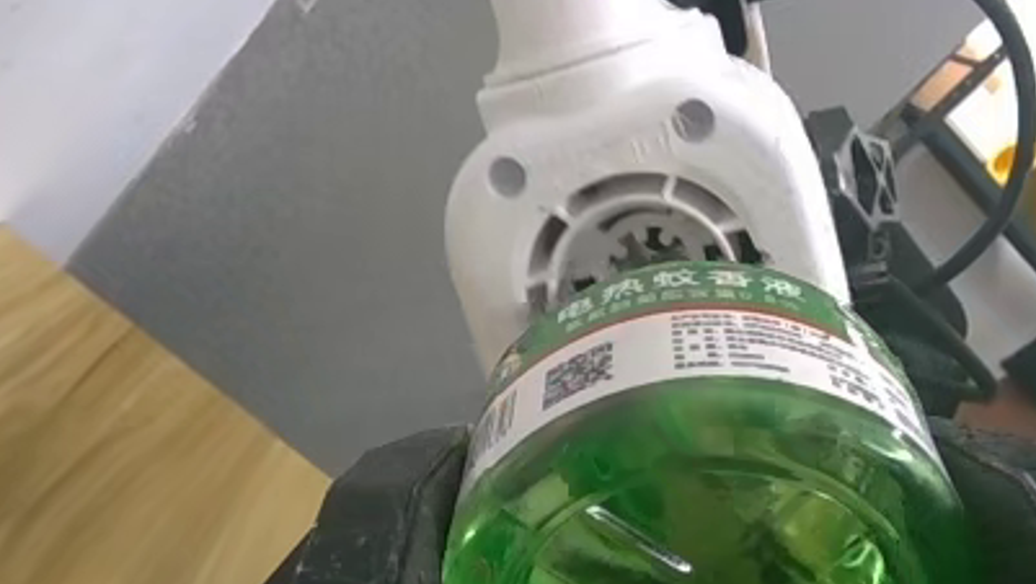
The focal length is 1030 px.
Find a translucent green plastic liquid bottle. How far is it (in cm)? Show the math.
Position in the image: (709, 580)
Edge pixels: (450, 533), (964, 533)
Span in pixels = 964 - 450 = 514 px
Real span ~ 4.0 cm
Depth = focal length * real span / span in pixels = 1030 * 4.0 / 514 = 8.0 cm
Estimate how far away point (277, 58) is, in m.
0.693
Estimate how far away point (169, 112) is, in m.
0.668
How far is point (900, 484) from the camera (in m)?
0.077
